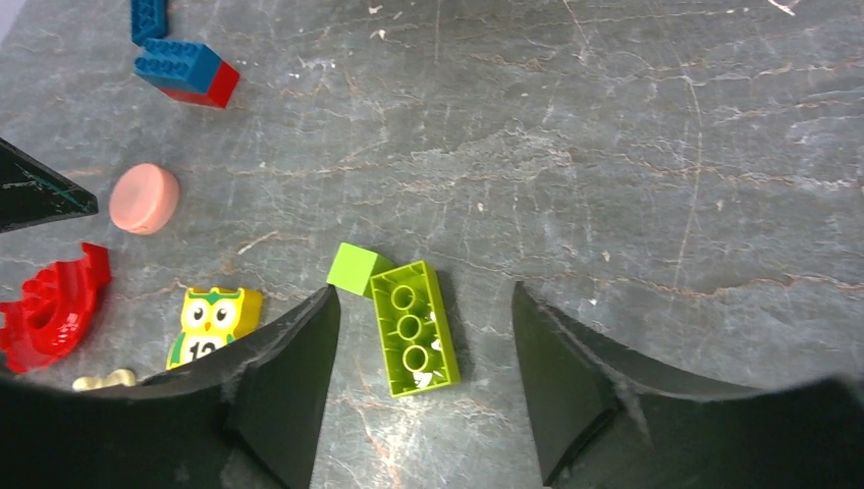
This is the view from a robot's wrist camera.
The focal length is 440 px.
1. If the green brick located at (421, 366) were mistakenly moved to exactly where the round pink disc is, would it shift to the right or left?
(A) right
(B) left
B
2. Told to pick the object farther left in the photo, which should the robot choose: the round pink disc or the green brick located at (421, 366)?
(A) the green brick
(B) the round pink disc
B
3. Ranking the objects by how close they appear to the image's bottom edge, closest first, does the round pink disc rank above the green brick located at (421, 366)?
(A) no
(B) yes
A
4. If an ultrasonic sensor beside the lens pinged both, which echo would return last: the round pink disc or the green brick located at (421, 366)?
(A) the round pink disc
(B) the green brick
A
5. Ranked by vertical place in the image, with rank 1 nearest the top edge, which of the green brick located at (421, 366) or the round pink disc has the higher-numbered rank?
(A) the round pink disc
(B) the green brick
B
